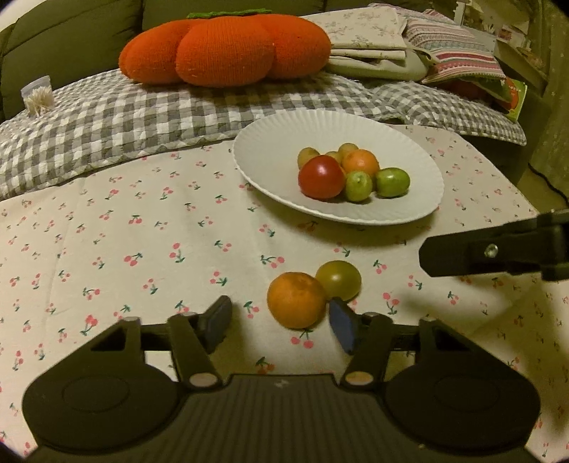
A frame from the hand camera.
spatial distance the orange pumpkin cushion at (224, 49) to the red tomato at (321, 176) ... 8.4 in
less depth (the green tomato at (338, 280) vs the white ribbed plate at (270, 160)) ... the green tomato
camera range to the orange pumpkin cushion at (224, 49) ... 10.1 in
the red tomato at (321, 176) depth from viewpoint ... 8.2 in
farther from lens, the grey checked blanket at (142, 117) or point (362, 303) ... the grey checked blanket at (142, 117)
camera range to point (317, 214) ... 7.1 in
